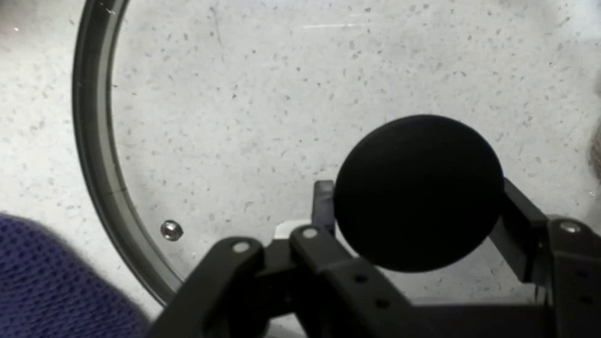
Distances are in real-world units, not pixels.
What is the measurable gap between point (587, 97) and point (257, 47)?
0.17 meters

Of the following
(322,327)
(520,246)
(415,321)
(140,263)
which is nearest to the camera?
(415,321)

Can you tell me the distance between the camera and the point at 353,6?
209 millimetres

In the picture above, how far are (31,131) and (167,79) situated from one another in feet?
0.25

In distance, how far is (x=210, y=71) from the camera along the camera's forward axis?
0.725ft

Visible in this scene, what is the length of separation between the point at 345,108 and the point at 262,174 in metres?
0.06

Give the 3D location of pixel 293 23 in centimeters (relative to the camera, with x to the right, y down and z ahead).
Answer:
(-0.3, -7.1, 21.2)

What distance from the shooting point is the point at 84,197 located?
243 millimetres

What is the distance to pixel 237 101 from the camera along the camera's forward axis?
22.5 centimetres

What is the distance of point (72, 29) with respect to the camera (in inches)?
8.55

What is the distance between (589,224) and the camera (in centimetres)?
24.0

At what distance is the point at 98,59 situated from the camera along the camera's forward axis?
0.18 meters

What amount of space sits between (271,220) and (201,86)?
80 millimetres

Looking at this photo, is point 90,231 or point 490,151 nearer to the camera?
point 490,151

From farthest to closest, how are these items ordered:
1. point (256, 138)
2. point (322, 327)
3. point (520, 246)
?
point (256, 138), point (520, 246), point (322, 327)

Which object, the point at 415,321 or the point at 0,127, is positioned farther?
the point at 0,127

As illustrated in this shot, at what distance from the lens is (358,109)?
224mm

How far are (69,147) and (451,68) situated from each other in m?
0.20

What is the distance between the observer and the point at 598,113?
22.1cm

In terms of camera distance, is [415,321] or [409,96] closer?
[415,321]

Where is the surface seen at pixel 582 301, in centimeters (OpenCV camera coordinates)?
(5.7, 2.7, 8.6)

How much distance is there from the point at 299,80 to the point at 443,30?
0.07 metres

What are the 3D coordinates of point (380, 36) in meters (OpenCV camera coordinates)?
(0.039, -0.065, 0.213)
